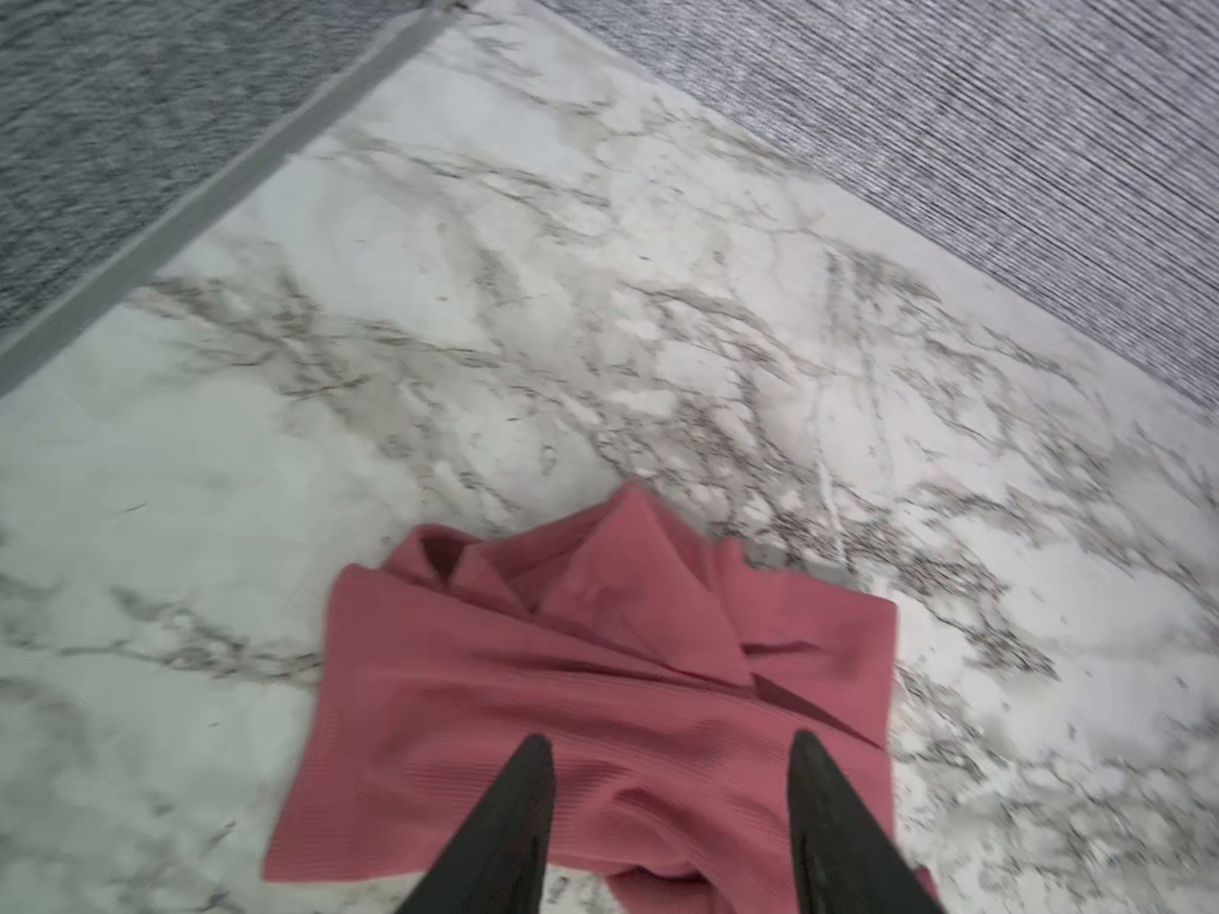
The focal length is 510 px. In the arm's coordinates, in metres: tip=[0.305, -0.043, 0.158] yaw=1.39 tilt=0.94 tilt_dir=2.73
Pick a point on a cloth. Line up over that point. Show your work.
Cloth: pixel (587, 687)
Spot straight below the gripper: (576, 744)
Gap right in the picture: about 0.002 m
Gap up in the picture: about 0.018 m
Picture right, in the arm's axes = (cos(yaw), sin(yaw)) = (cos(1.39), sin(1.39)) = (0.180, 0.984)
Picture up, in the arm's axes = (-sin(yaw), cos(yaw)) = (-0.984, 0.180)
Move = gap right * picture right + gap up * picture up = 0.002 * (0.180, 0.984) + 0.018 * (-0.984, 0.180) = (-0.017, 0.005) m
Target = tip + move = (0.305, -0.043) + (-0.017, 0.005) = (0.288, -0.038) m
Length of the move = sqrt((-0.017)^2 + 0.005^2) = 0.018 m
Lined up before moving (within 0.02 m)? 0.018 < 0.02, so yes
